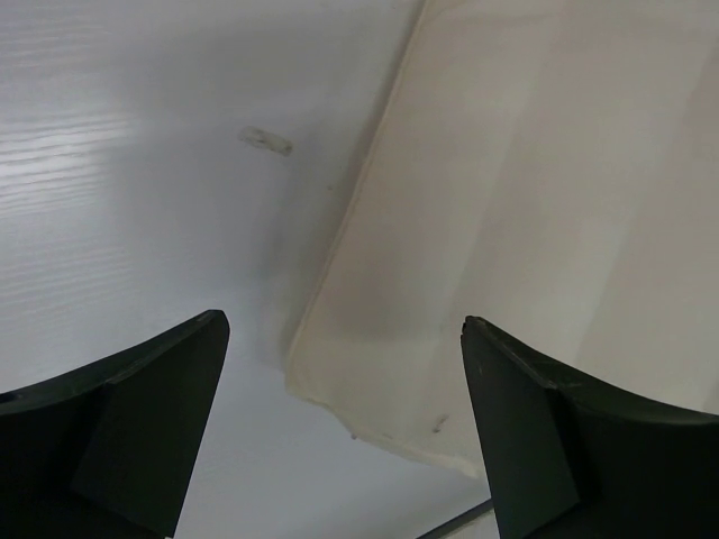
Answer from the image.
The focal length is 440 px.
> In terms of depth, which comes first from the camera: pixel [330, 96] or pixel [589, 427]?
pixel [589, 427]
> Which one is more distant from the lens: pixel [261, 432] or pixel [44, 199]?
pixel [261, 432]
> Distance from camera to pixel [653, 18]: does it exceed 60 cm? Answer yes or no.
no
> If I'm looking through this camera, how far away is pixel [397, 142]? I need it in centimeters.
28.1 cm
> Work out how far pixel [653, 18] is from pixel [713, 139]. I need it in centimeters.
10.0 cm
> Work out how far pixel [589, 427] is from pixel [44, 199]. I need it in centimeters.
25.0 cm
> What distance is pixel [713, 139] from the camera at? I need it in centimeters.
32.5 cm
